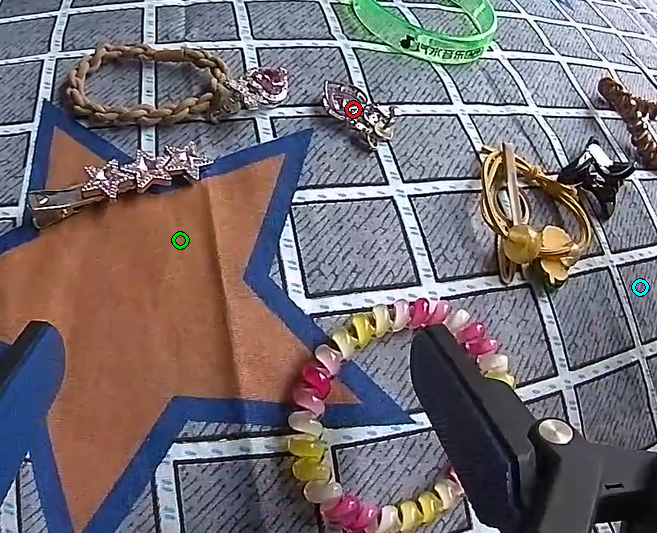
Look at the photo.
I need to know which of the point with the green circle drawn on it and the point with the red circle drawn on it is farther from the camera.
The point with the red circle drawn on it.
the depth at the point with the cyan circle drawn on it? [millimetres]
178 mm.
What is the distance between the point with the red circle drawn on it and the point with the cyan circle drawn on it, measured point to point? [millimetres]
140 mm.
